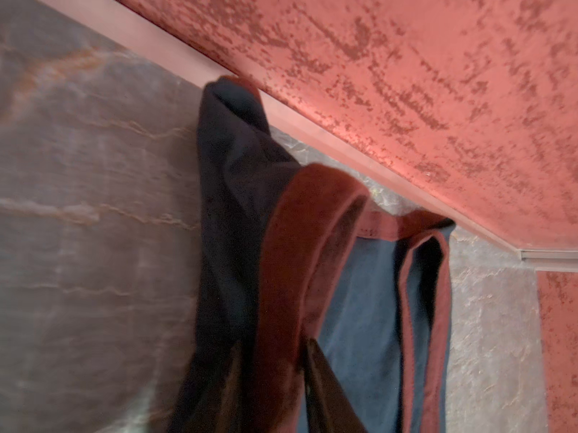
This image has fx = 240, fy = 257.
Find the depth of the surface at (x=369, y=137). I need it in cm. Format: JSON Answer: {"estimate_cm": 19.3}
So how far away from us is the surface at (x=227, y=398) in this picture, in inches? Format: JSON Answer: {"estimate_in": 2.6}
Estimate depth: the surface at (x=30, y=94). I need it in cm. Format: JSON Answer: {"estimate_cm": 7.4}
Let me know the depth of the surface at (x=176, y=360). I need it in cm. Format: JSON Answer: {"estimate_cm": 9.5}
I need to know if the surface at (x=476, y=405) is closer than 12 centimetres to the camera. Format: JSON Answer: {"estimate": false}
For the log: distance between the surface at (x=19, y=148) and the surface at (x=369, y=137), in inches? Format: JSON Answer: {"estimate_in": 7.7}
